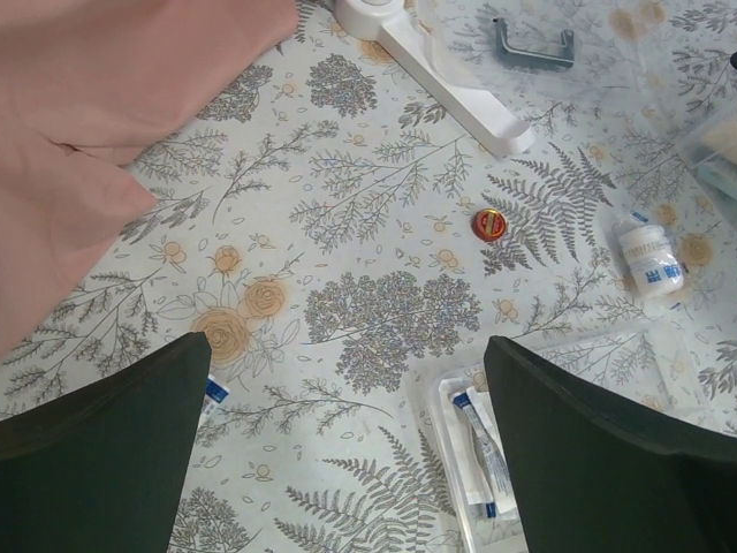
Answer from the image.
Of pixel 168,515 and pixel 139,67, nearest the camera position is pixel 168,515.
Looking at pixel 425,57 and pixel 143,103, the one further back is pixel 425,57.
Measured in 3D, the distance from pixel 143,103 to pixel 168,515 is 29.9 centimeters.
